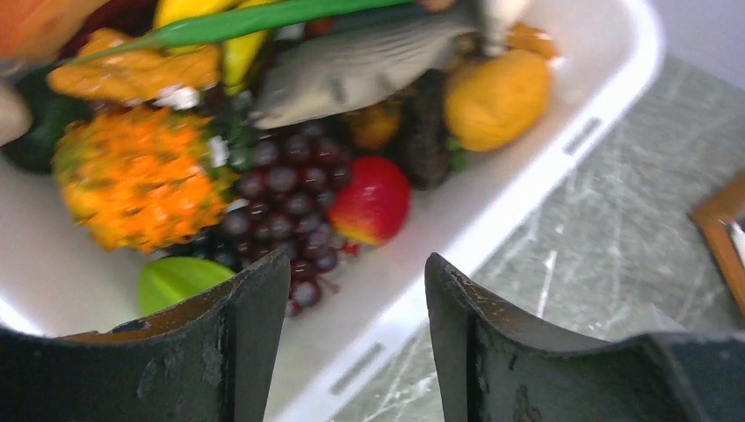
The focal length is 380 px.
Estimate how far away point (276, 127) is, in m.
0.260
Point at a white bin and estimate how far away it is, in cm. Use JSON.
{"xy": [68, 283], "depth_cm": 21.2}
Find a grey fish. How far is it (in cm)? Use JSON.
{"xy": [352, 66], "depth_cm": 26.3}
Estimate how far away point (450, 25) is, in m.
0.287
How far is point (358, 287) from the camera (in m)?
0.274
